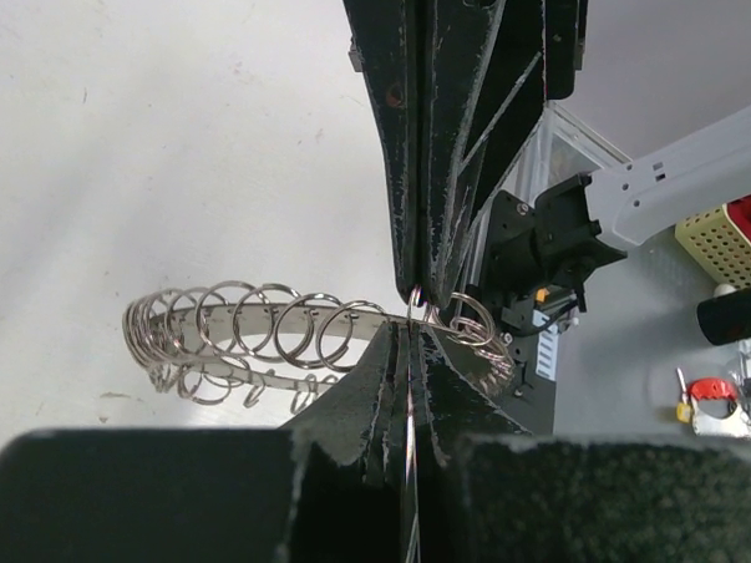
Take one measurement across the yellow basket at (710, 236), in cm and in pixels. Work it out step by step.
Real size ≈ 7.9 cm
Edge pixels: (704, 269), (746, 236)
Size in the image = √((746 - 704)² + (269 - 236)²) = 53 px
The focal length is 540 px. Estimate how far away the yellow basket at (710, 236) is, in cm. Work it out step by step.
Depth = focal length · real size / size in the image = 540 · 7.9 / 53 = 80.5 cm
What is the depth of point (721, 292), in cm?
82.7
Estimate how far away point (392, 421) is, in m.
0.09
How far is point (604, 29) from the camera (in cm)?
67.4
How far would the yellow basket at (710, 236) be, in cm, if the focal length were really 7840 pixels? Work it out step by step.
Depth = focal length · real size / size in the image = 7840 · 7.9 / 53 = 1168.6 cm
